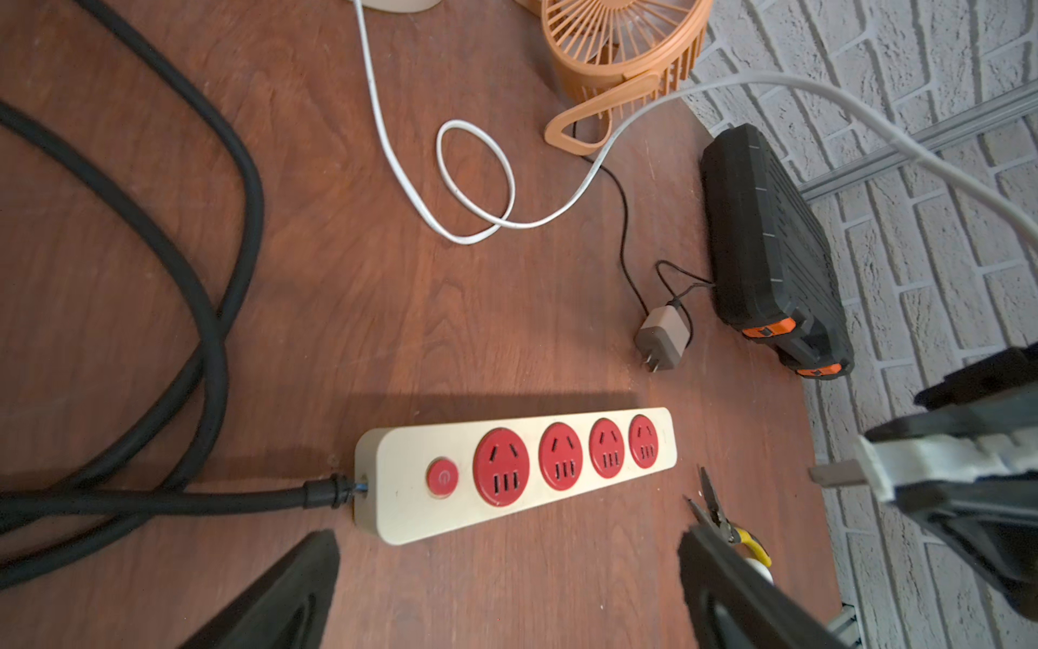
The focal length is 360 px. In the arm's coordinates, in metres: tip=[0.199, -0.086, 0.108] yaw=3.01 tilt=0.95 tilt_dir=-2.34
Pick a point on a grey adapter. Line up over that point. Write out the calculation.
Grey adapter: at (663, 338)
Going straight down, the gripper lands at: (397, 498)
Gap right in the image ~ 0.233 m
Gap up in the image ~ 0.098 m
Image right, in the arm's axes = (cos(yaw), sin(yaw)) = (cos(3.01), sin(3.01)) = (-0.991, 0.131)
Image up, in the arm's axes = (-sin(yaw), cos(yaw)) = (-0.131, -0.991)
Move = gap right * image right + gap up * image up = 0.233 * (-0.991, 0.131) + 0.098 * (-0.131, -0.991) = (-0.244, -0.067) m
New position = tip + move = (0.199, -0.086) + (-0.244, -0.067) = (-0.045, -0.153) m
Length of the move = sqrt((-0.244)**2 + (-0.067)**2) = 0.253 m
Lined up before moving (within 0.02 m)? 0.253 >= 0.02, so no
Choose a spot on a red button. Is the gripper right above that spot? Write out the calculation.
Red button: at (443, 477)
Going straight down, the gripper lands at: (397, 498)
Gap right in the image ~ 0.020 m
Gap up in the image ~ 0.007 m
Image right, in the arm's axes = (cos(yaw), sin(yaw)) = (cos(3.01), sin(3.01)) = (-0.991, 0.131)
Image up, in the arm's axes = (-sin(yaw), cos(yaw)) = (-0.131, -0.991)
Move = gap right * image right + gap up * image up = 0.020 * (-0.991, 0.131) + 0.007 * (-0.131, -0.991) = (-0.021, -0.004) m
New position = tip + move = (0.199, -0.086) + (-0.021, -0.004) = (0.178, -0.090) m
Length of the move = sqrt((-0.021)**2 + (-0.004)**2) = 0.021 m
Lined up (within 0.02 m)? 0.021 >= 0.02, so no
